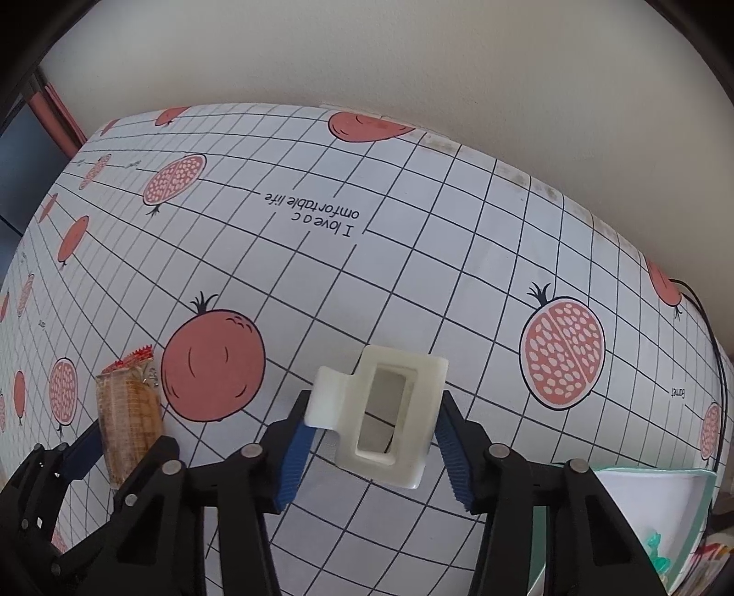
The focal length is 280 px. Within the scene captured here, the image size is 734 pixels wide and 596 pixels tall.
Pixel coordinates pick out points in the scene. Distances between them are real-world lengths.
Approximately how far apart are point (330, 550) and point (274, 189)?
231mm

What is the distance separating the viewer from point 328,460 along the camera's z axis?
0.418 ft

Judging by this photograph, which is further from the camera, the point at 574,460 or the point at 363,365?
the point at 363,365

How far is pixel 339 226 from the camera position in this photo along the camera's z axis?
6.54 inches

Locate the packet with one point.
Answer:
(129,413)

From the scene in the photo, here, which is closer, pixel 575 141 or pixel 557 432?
pixel 557 432

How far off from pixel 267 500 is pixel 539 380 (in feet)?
0.477

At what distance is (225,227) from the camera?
169 mm

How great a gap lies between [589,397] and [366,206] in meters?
0.188

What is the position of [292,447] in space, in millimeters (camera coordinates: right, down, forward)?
(-26, 41, 85)

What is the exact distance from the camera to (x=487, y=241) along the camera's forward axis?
163 mm

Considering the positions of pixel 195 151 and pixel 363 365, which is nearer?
pixel 363 365

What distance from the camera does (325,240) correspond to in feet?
0.535

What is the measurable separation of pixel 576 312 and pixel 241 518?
200 millimetres

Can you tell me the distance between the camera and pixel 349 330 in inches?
5.79

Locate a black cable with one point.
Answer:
(709, 330)

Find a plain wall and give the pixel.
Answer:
(413, 69)

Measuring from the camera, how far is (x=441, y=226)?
16.6cm

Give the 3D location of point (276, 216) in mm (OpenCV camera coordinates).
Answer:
(-63, -70, 170)

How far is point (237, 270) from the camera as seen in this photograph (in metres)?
0.158
